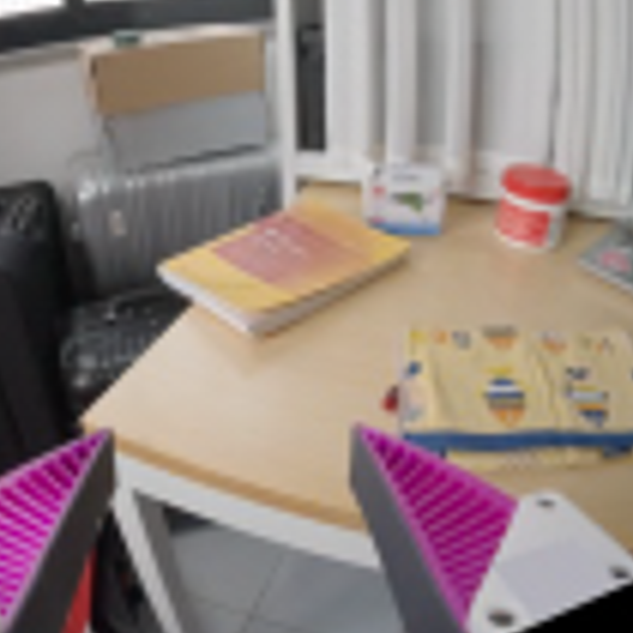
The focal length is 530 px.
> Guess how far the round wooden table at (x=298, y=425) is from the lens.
Looking through the camera, the round wooden table at (x=298, y=425) is about 0.402 m away.
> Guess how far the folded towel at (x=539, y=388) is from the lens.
Looking through the camera, the folded towel at (x=539, y=388) is about 0.426 m away.
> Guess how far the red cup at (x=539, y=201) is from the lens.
Looking through the camera, the red cup at (x=539, y=201) is about 0.612 m away.
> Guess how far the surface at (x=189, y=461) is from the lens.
Looking through the camera, the surface at (x=189, y=461) is about 0.365 m away.
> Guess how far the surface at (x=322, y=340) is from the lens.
Looking through the camera, the surface at (x=322, y=340) is about 0.493 m away.
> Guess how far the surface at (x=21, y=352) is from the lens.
Looking through the camera, the surface at (x=21, y=352) is about 0.778 m away.
